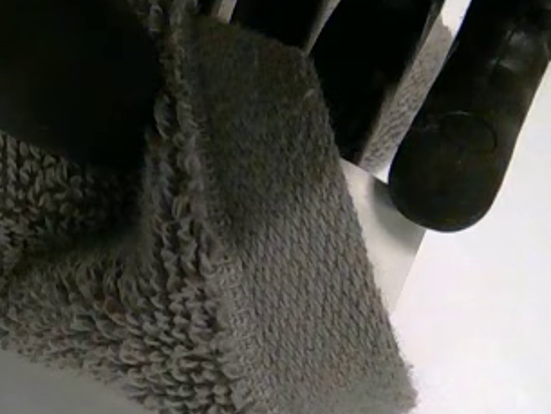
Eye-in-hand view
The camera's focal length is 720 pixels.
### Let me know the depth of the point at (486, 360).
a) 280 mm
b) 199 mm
a)

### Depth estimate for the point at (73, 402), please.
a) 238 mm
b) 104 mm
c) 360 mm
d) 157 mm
d)

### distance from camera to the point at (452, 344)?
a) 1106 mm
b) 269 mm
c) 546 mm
b)

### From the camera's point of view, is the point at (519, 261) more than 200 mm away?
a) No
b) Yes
b)

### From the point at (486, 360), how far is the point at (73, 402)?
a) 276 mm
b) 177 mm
b)

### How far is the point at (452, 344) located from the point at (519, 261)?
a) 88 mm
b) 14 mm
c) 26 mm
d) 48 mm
a)

